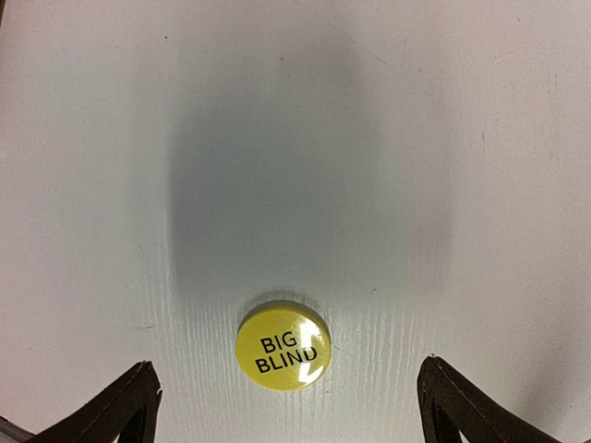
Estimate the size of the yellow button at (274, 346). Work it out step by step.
Real size ≈ 4.8 cm
Edge pixels: (236, 346), (330, 346)
Apparent size = 330 - 236 = 94 px
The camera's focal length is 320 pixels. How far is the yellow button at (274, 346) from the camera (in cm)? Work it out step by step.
Depth = focal length * real size / apparent size = 320 * 4.8 / 94 = 16.3 cm
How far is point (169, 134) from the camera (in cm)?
15.1
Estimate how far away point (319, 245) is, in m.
0.151
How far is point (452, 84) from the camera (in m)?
0.137
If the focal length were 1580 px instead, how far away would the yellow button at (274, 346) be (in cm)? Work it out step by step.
Depth = focal length * real size / apparent size = 1580 * 4.8 / 94 = 80.7 cm
